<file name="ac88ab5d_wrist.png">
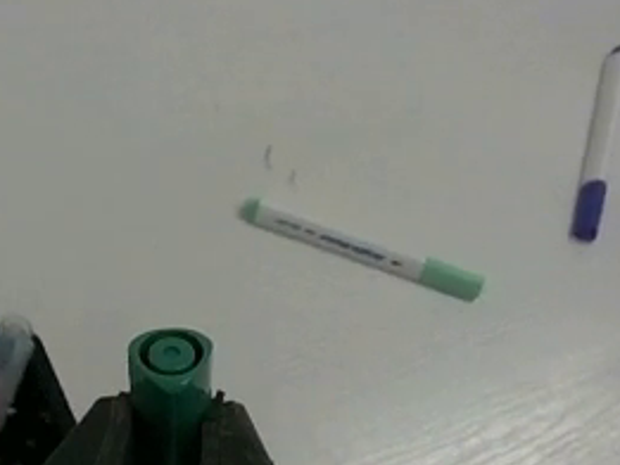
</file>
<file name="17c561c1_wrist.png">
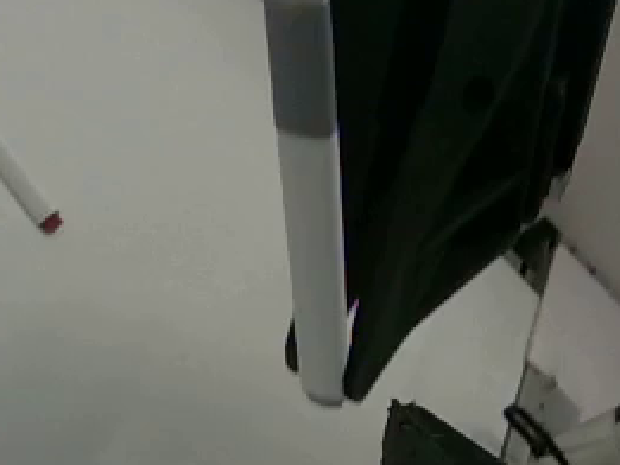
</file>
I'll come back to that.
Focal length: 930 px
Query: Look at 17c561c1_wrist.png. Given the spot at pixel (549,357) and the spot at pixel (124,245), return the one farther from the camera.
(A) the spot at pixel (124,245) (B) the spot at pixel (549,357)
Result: (B)
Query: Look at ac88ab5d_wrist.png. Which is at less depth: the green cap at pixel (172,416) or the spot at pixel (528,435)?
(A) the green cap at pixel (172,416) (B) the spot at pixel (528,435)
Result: (A)
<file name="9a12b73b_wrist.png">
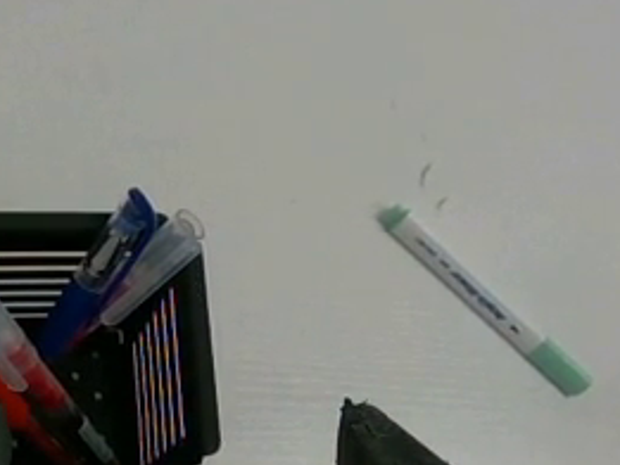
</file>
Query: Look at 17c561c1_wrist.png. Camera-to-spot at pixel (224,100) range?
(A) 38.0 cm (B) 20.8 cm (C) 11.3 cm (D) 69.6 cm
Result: (D)
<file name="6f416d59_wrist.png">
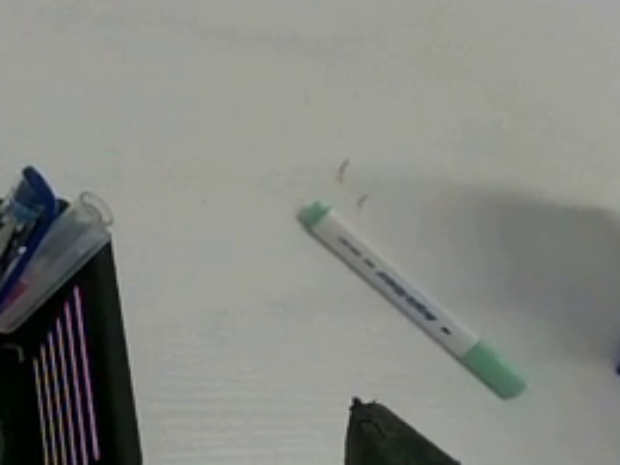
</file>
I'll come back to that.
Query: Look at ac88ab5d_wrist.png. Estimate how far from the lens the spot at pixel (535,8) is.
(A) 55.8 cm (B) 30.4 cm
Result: (A)
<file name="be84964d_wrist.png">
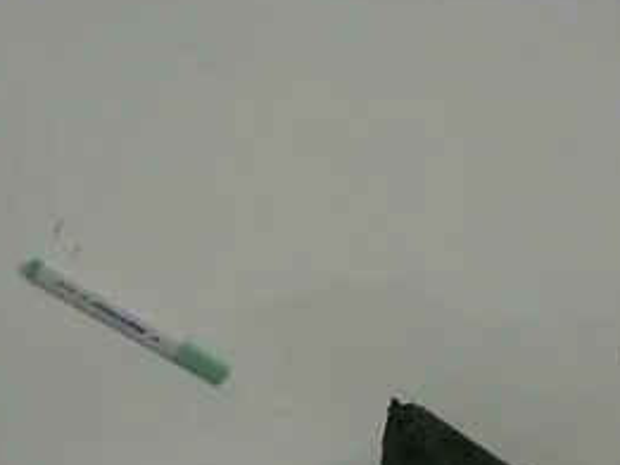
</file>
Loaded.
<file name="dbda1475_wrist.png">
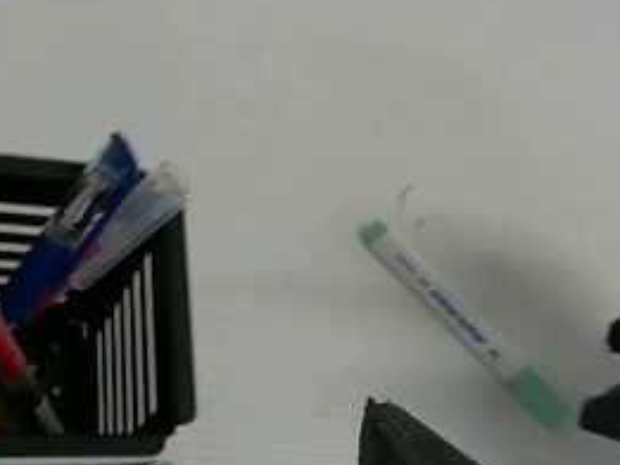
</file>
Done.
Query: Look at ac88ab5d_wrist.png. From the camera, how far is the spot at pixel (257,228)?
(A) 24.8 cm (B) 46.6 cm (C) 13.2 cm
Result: (B)
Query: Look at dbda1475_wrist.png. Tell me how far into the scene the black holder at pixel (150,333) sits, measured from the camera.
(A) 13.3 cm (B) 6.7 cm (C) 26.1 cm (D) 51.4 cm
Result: (C)
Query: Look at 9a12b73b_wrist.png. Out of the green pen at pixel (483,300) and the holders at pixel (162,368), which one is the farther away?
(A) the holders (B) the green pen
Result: (B)
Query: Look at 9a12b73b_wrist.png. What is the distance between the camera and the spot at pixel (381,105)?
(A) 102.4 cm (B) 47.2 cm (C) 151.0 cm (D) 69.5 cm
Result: (B)
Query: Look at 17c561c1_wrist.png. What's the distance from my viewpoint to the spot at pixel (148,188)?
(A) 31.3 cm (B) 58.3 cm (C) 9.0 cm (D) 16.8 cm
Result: (B)
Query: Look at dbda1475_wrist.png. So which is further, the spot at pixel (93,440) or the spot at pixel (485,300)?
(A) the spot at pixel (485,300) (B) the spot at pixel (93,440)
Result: (A)
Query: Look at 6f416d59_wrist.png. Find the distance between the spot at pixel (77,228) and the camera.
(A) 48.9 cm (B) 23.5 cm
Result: (B)
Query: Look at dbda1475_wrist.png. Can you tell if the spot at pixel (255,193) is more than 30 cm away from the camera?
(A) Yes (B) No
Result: (A)
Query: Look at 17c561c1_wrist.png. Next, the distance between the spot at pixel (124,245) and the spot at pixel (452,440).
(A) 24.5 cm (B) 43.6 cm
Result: (B)
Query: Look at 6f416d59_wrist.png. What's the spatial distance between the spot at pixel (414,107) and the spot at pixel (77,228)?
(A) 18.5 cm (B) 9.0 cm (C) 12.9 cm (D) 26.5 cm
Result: (D)
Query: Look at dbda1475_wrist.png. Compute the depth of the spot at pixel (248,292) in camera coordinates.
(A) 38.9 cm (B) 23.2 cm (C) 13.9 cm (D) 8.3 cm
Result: (A)
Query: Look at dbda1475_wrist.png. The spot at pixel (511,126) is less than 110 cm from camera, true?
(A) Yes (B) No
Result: (A)
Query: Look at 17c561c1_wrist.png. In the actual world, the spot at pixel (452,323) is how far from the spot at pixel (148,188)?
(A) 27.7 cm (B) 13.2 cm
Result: (A)
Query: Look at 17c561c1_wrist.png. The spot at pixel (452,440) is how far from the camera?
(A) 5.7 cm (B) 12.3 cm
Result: (B)
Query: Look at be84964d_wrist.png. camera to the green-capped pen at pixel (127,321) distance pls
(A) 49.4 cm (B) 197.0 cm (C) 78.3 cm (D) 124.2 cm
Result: (A)
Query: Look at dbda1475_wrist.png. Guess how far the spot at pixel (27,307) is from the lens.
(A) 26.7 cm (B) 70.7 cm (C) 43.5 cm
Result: (A)
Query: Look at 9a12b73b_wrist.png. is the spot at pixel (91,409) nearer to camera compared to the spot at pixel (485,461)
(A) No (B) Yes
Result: (B)
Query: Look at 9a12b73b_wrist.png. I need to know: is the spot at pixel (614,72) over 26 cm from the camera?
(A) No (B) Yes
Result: (B)
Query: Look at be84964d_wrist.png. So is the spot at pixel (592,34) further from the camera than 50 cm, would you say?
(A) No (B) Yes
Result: (B)
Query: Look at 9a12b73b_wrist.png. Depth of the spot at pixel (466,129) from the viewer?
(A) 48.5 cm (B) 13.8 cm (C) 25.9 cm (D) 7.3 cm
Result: (A)
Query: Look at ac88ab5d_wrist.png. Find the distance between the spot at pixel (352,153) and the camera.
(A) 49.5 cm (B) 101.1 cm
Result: (A)
